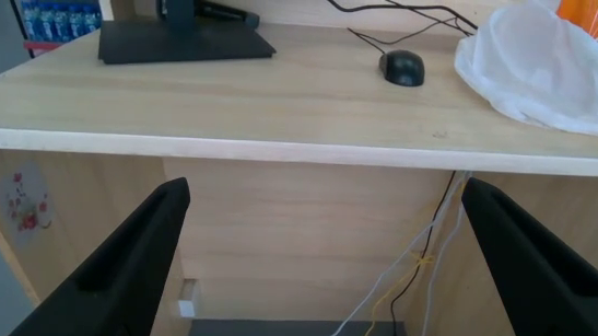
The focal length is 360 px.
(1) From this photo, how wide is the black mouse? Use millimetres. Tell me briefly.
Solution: The true width of the black mouse is 54 mm.
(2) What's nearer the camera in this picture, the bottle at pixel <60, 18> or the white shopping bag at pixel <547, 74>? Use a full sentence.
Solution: Comparing how far the bottle at pixel <60, 18> and the white shopping bag at pixel <547, 74> are from the camera, the nearer is the white shopping bag.
